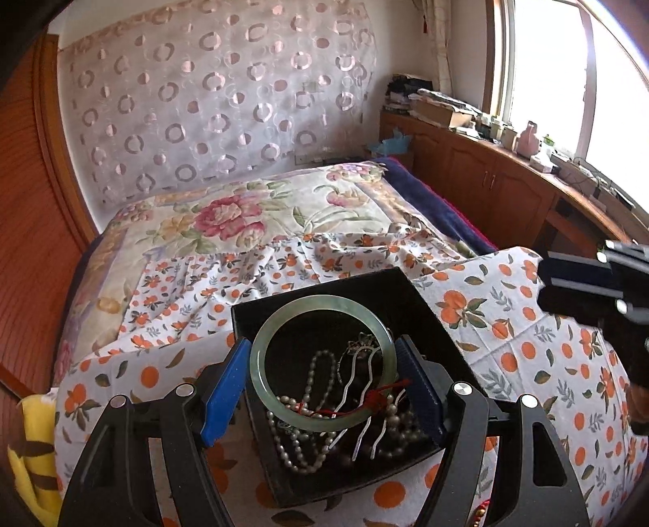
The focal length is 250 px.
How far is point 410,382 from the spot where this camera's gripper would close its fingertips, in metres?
0.054

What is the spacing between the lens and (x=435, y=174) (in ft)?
4.822

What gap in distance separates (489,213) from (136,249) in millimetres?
1698

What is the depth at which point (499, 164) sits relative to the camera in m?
0.986

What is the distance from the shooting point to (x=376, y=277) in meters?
0.180

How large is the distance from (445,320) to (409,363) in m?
0.145

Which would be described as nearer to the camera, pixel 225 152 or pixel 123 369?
pixel 123 369

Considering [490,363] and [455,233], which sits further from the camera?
[455,233]

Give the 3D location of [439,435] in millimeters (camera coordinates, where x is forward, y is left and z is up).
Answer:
(61, -36, -51)

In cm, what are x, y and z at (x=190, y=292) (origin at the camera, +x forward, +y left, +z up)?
(53.9, 32.1, -4.0)

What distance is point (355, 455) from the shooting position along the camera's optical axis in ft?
0.427

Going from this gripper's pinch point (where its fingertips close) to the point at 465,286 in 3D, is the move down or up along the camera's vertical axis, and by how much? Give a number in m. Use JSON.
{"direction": "up", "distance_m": 0.023}

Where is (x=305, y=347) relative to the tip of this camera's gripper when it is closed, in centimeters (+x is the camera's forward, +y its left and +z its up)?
(6.1, 1.5, -2.1)

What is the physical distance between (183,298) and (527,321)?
2.075 feet

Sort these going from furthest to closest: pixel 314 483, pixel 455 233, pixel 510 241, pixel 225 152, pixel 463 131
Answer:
pixel 225 152 → pixel 463 131 → pixel 510 241 → pixel 455 233 → pixel 314 483

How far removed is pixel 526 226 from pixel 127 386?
4.931ft

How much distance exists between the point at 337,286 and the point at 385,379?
78mm

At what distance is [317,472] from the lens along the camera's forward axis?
12.5cm

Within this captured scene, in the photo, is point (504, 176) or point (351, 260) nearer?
point (351, 260)

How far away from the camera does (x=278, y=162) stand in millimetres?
1767

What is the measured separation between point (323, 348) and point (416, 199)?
3.116ft

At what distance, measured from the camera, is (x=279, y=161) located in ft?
5.785

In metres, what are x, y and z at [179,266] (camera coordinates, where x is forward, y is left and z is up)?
(0.667, 0.439, 0.028)

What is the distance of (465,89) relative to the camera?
1254 mm

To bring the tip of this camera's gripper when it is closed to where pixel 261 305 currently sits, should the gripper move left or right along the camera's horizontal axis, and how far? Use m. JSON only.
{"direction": "left", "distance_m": 0.041}

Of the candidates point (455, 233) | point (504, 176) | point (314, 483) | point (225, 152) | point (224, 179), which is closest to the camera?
point (314, 483)

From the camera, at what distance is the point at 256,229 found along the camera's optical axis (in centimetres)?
80.0
